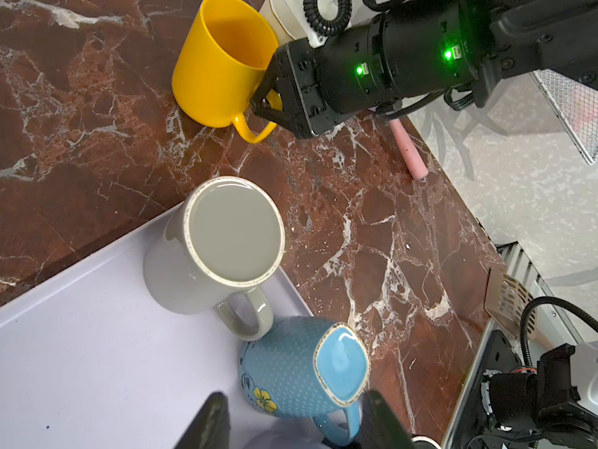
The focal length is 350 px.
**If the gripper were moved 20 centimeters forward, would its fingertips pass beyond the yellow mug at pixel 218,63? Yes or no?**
No

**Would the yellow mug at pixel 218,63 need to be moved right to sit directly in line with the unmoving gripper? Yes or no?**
Yes

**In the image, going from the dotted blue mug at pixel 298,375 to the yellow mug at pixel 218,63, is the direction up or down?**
Up

